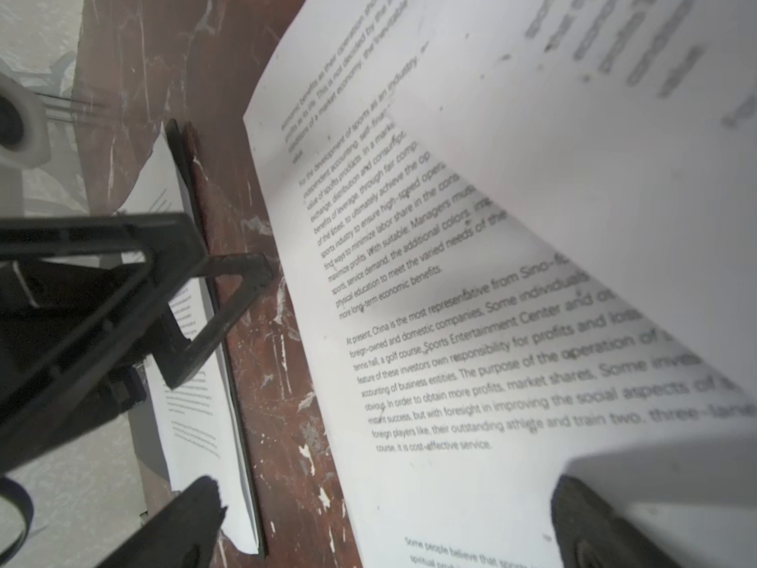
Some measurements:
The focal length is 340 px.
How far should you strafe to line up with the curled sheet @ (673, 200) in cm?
right by 6.1 cm
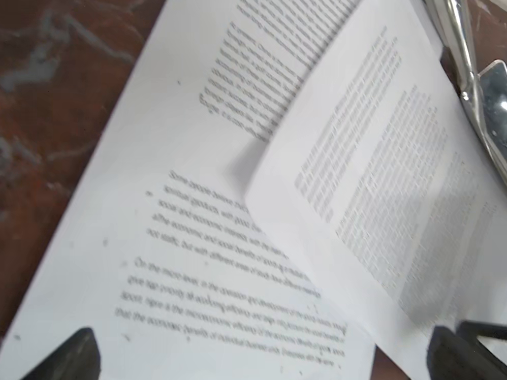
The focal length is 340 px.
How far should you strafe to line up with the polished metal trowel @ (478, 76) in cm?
right by 19.3 cm
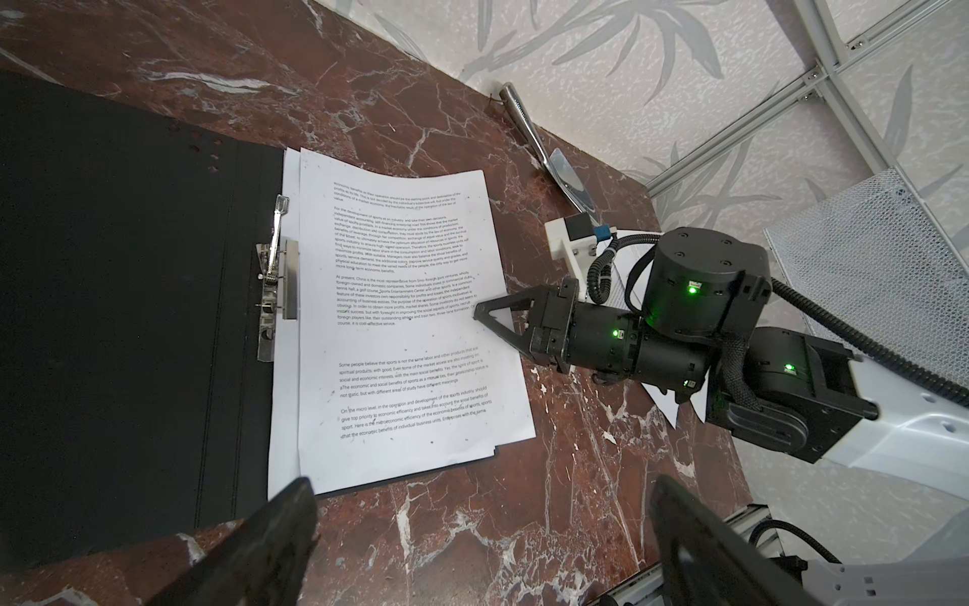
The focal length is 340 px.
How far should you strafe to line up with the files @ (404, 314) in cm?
left by 7.9 cm
